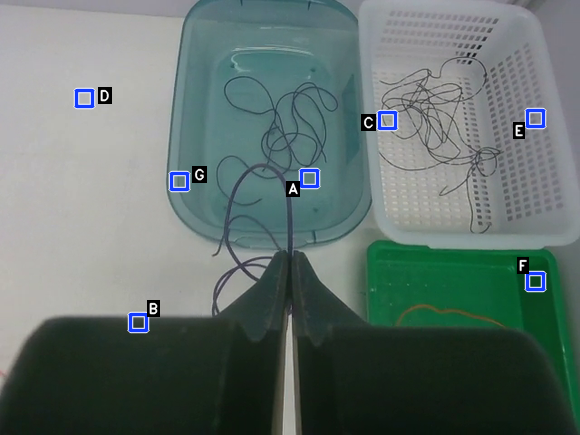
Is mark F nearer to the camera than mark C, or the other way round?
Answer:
Mark F.
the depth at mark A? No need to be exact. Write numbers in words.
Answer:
Twenty-one inches.
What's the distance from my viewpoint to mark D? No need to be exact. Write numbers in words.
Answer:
Twenty-one inches.
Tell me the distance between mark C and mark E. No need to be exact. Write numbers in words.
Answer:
Eight inches.
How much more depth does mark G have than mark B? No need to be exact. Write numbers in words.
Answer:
Fifteen inches.
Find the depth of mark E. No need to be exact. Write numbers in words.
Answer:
Nineteen inches.
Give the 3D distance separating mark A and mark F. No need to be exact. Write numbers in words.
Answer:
Thirteen inches.
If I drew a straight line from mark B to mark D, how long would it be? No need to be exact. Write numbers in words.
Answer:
Twenty-four inches.
